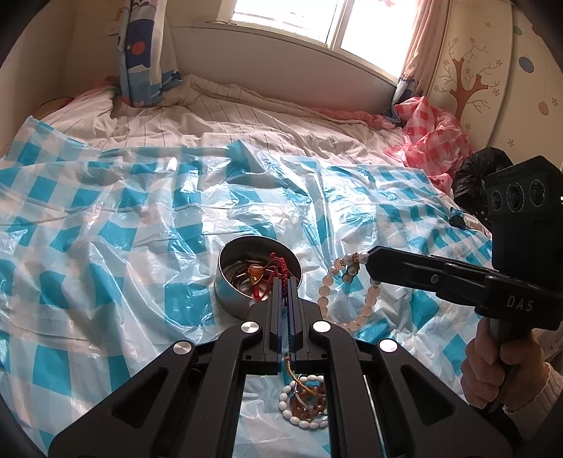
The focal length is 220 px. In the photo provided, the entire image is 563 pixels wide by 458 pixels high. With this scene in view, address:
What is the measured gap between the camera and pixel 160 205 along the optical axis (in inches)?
12.88

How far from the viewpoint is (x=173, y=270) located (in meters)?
0.243

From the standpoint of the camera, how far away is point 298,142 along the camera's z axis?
685 mm

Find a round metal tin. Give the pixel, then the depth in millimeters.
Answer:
[259,278], 244 millimeters

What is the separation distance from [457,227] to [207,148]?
0.790 m

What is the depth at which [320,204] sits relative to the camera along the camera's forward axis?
0.424 m

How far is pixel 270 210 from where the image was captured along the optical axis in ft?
1.273

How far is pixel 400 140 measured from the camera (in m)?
0.976

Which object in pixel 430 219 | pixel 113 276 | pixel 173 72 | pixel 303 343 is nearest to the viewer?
pixel 303 343

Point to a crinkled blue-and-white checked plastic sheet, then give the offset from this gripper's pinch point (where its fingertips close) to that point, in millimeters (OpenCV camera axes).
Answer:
(123,229), offset (-236, -35, 136)

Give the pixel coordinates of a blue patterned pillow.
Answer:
(148, 53)

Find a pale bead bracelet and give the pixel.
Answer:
(330, 292)

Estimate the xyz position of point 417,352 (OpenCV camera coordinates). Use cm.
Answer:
(18.2, 16.2, 21.0)

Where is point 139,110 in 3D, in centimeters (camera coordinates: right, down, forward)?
(-50.7, -43.0, 57.5)

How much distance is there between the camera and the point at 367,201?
1.542 ft

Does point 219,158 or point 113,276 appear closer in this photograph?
point 113,276

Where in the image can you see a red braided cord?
[284, 271]

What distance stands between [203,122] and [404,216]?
652 mm

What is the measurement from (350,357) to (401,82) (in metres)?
1.538

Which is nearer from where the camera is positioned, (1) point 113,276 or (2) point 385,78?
(1) point 113,276

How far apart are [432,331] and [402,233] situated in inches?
8.78

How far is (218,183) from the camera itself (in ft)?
1.422

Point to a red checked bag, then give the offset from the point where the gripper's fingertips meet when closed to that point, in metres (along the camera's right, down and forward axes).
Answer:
(432, 141), offset (0.797, -0.493, 0.726)
